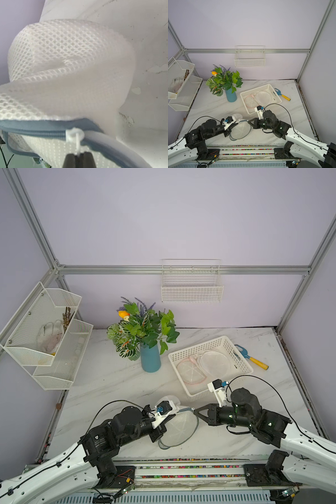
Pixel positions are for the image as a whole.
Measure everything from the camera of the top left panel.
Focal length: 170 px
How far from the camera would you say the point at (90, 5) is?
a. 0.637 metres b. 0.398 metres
b
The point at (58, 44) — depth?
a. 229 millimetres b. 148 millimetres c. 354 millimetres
b
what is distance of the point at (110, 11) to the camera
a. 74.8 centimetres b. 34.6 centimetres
b
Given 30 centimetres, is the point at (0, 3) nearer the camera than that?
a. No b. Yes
a
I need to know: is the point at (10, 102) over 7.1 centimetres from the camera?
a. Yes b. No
a
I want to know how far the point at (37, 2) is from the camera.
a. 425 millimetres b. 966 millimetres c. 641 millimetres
c
